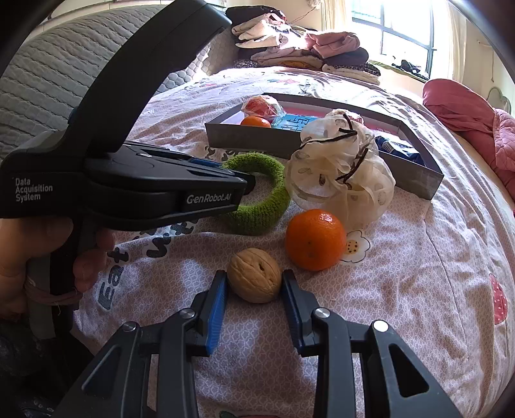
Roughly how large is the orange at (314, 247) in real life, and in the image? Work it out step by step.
Actual size ≈ 3.9 cm
Edge pixels: (313, 271), (317, 209)
Apparent size = √((317 − 313)² + (271 − 209)²) = 62 px
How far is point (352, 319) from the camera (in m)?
0.101
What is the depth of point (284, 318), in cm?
10.4
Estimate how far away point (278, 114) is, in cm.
25.2
